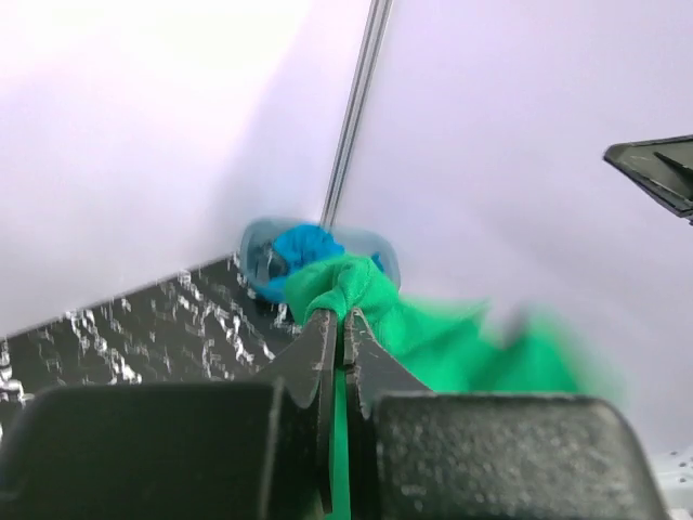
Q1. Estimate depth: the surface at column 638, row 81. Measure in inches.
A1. I'd say 24.4 inches.

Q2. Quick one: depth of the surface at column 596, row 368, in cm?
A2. Approximately 81.1 centimetres.

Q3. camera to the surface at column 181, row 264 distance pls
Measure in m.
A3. Roughly 0.925 metres from the viewpoint.

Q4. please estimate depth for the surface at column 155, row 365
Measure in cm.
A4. Maybe 74.8 centimetres.

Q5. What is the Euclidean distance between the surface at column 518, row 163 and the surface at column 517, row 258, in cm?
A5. Somewhere around 18.9 centimetres.

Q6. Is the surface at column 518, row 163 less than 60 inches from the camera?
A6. Yep

